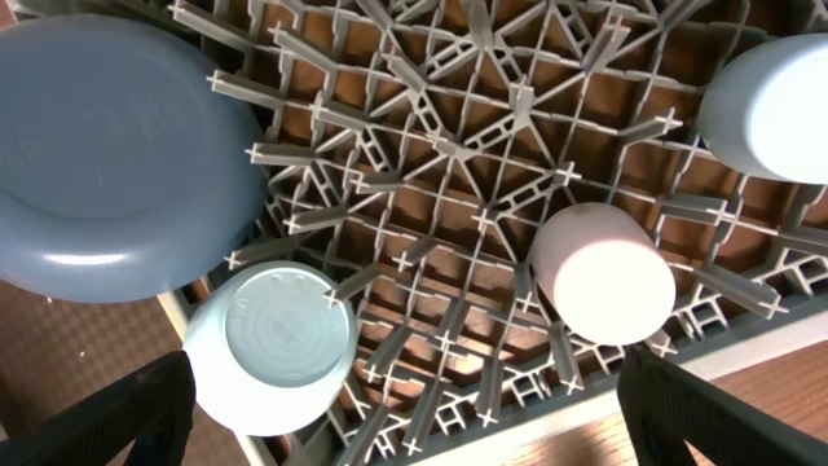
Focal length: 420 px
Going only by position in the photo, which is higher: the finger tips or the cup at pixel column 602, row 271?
The cup at pixel column 602, row 271.
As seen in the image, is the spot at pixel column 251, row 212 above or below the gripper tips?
Above.
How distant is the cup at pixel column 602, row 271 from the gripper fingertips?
14.9cm.
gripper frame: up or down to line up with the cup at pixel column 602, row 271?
Down.
